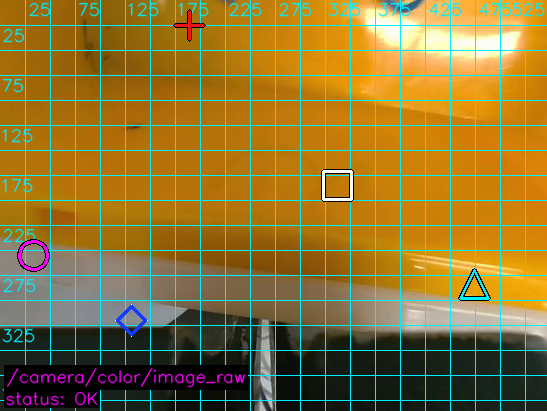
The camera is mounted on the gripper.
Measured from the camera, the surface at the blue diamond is 18.4 centimetres away.
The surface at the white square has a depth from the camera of 8.9 centimetres.
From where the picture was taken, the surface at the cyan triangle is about 7.8 centimetres away.
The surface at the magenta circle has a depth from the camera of 8.0 centimetres.
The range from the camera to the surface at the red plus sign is 12.1 centimetres.
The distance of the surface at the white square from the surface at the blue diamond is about 13.5 centimetres.
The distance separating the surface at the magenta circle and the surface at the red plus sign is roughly 7.9 centimetres.
